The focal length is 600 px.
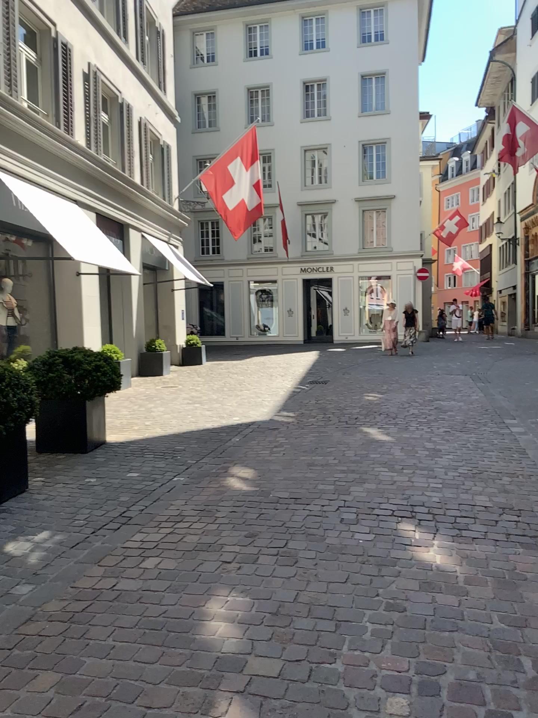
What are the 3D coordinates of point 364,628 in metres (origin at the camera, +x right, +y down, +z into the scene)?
(0.38, 1.09, 2.40)

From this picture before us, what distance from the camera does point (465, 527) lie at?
3502mm

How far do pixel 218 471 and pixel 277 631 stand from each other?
2.51 m

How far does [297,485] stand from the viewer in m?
4.39

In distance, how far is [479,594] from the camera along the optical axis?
2.68 meters

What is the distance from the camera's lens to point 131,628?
2449 millimetres

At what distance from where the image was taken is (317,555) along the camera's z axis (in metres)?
3.12

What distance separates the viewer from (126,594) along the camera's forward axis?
275 centimetres

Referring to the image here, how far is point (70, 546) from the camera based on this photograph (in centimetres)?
338

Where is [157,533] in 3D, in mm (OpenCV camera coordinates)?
(-670, 1040, 3529)

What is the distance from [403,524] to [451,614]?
105 centimetres

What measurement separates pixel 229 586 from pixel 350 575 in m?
0.58

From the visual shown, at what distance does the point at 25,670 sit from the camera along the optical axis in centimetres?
221

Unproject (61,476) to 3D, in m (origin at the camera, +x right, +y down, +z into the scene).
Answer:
(-1.70, 0.97, 4.85)

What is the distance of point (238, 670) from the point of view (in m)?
2.14
